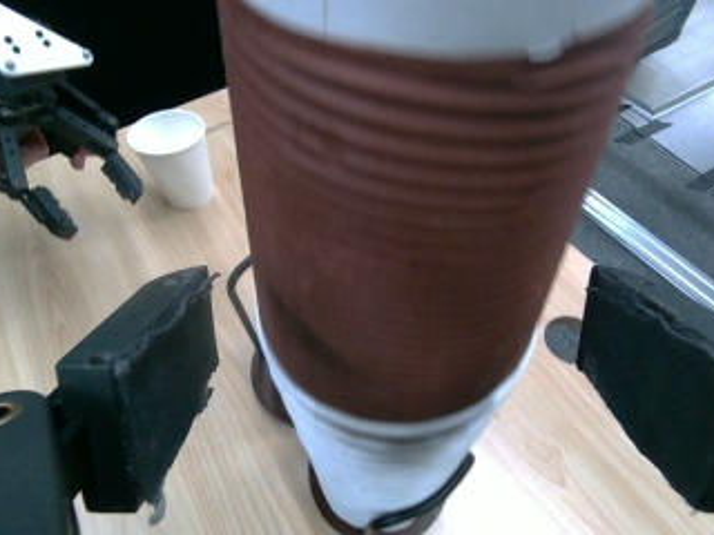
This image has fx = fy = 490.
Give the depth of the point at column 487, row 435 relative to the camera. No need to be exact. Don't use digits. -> Fifteen inches
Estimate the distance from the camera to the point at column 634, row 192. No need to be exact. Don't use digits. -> Fifty-eight inches
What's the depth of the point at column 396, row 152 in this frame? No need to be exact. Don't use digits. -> Three inches
